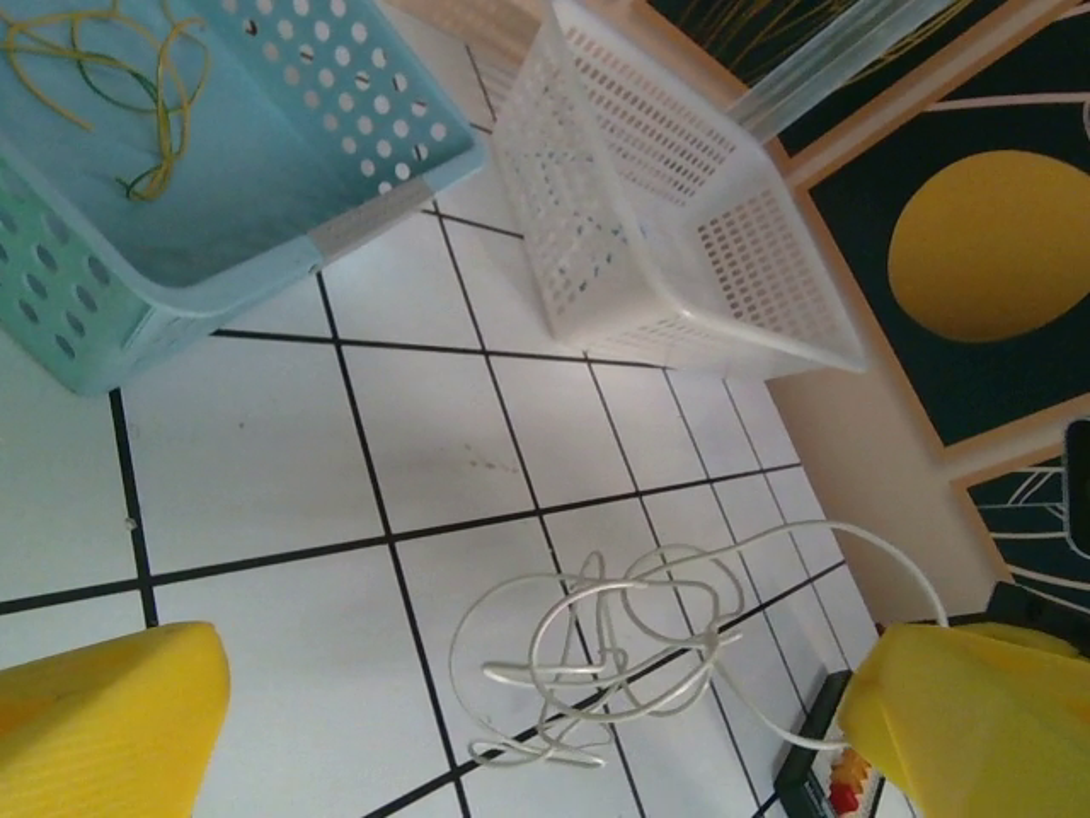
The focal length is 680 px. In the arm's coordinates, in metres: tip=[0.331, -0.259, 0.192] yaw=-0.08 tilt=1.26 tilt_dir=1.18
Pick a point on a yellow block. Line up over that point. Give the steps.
Yellow block: at (971, 716)
Where the gripper would land: (126, 802)
Offset right in the image ≈ 0.026 m
Offset up in the image ≈ -0.011 m (measured in the arm's xy plane; from this camera angle, the point appears above the landing spot)
Image right, in the arm's axes = (cos(yaw), sin(yaw)) = (cos(-0.08), sin(-0.08)) = (0.997, -0.080)
Image up, in the arm's axes = (-sin(yaw), cos(yaw)) = (0.080, 0.997)
Move = offset right * image right + offset up * image up = 0.026 * (0.997, -0.080) + (-0.011) * (0.080, 0.997) = (0.025, -0.013) m
New position = tip + move = (0.331, -0.259) + (0.025, -0.013) = (0.356, -0.272) m
Distance to move = sqrt(0.025^2 + (-0.013)^2) = 0.028 m
Already lined up (within 0.02 m)? 0.028 >= 0.02, so no
